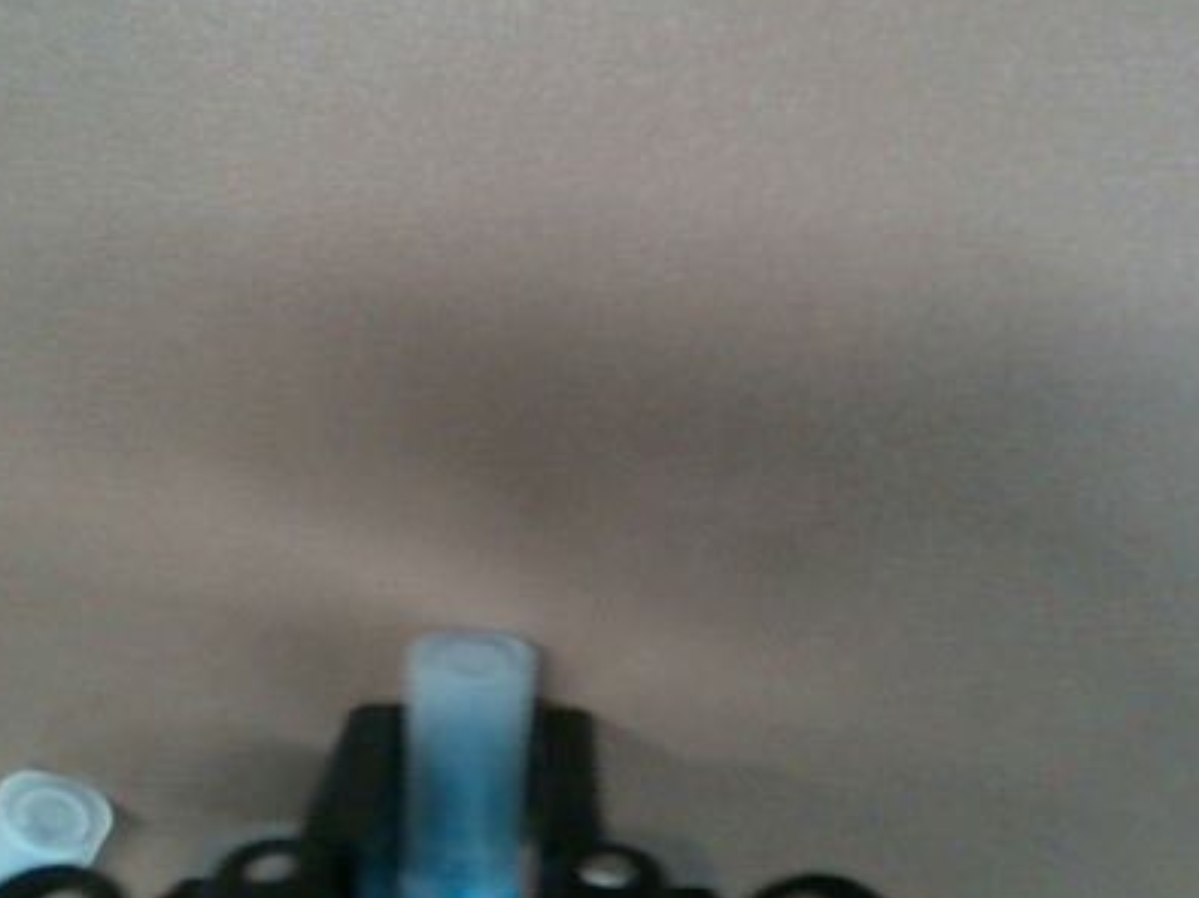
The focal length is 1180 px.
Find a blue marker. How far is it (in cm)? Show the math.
Pixel: (472, 681)
Edge pixels: (404, 855), (517, 859)
Span in the image = √((517 − 404)² + (859 − 855)²) = 113 px
Actual span ≈ 1.4 cm
Depth = focal length × actual span / span in the image = 1180 × 1.4 / 113 = 14.6 cm
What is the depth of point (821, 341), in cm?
14.6
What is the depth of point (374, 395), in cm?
14.8
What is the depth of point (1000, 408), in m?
0.15
